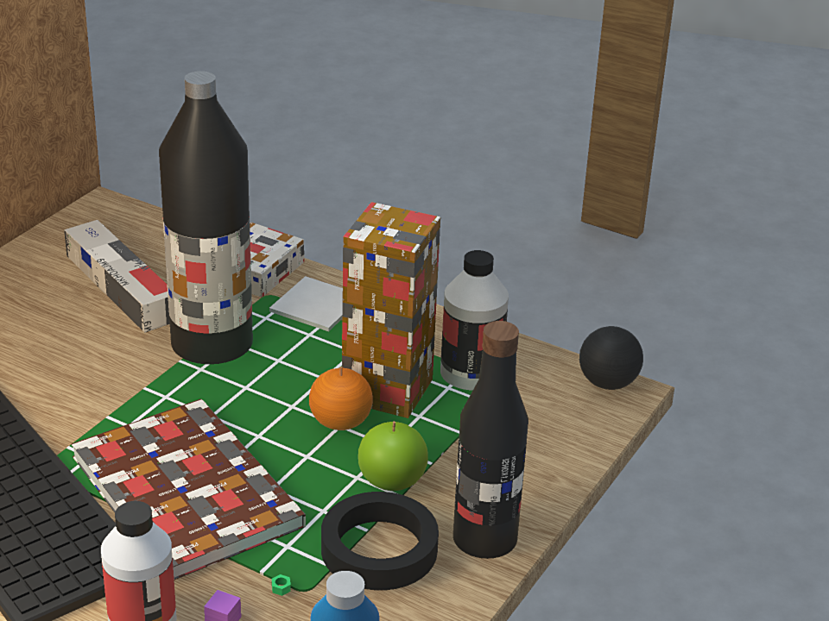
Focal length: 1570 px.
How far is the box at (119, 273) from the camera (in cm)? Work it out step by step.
Actual span: about 5.4 cm
Endpoints: (102, 291), (136, 257)
Span in pixels = sqrt((136 - 102)^2 + (291 - 257)^2) = 48 px
Distance = focal length * actual span / span in pixels = 1570 * 5.4 / 48 = 176.6 cm
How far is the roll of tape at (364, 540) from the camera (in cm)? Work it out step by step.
Actual span: about 10.4 cm
Endpoints: (321, 540), (438, 540)
Span in pixels = 438 - 321 = 117 px
Distance = focal length * actual span / span in pixels = 1570 * 10.4 / 117 = 139.6 cm
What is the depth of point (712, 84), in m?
4.300
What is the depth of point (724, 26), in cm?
455.6
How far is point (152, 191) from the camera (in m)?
3.703
